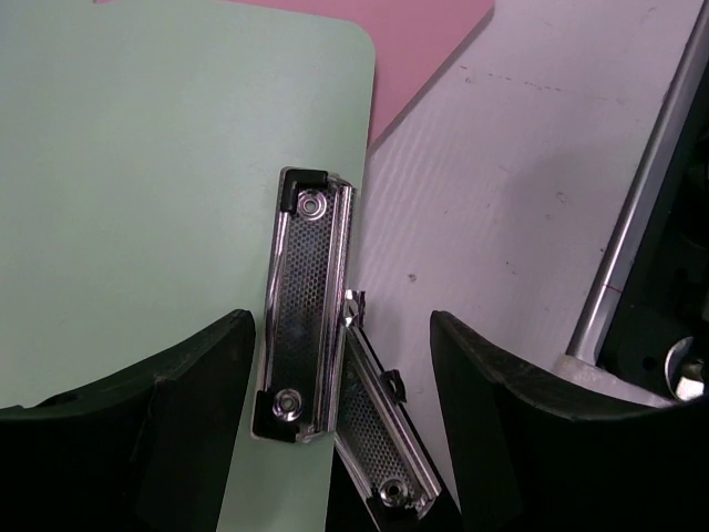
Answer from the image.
The width across the metal clip at (301, 351) works out to 2.8 cm.
The pink board at (414, 33) lies at roughly 17.8 cm from the camera.
The segment joining the metal clip at (301, 351) and the pink board at (414, 33) has a length of 13.6 cm.
